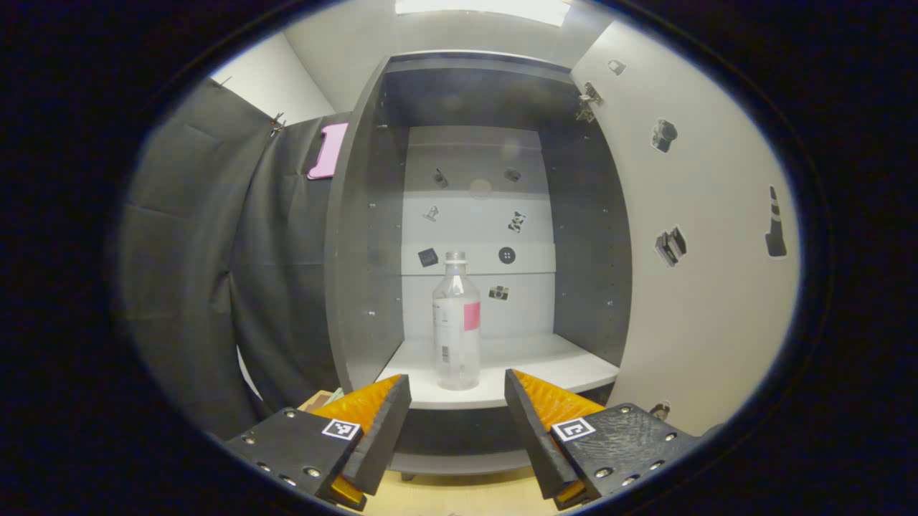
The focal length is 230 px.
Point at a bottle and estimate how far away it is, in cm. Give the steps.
Position in the image: (456, 323)
Opposite edges: (433, 321), (480, 320)
Apparent size = √((480 − 433)² + (321 − 320)²) = 47 px
Physical size ≈ 6.0 cm
Distance = focal length × physical size ÷ apparent size = 230 × 6.0 ÷ 47 = 29.4 cm
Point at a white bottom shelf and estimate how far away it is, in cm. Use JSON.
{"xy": [559, 362], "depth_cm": 33.5}
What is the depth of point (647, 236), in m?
0.21
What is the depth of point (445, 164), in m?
0.56
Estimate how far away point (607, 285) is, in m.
0.32
